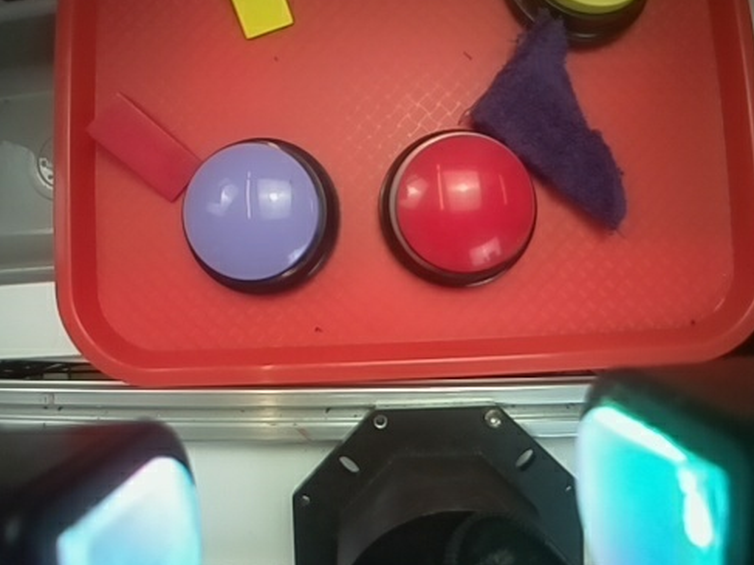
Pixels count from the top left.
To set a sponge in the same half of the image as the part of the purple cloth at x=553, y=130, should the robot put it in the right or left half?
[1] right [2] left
1
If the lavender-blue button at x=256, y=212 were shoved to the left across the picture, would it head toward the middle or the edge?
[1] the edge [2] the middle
1
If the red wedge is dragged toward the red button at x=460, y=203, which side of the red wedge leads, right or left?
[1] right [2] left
1
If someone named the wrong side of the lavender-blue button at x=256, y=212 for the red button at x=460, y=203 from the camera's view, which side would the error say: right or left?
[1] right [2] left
2
